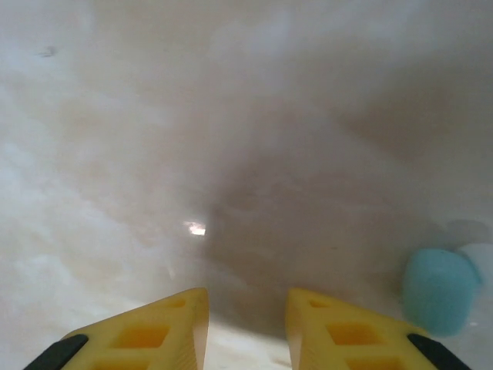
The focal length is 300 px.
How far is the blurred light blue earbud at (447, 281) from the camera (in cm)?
7.4
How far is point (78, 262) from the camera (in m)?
0.112
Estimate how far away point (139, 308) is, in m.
0.076
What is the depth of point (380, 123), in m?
0.074
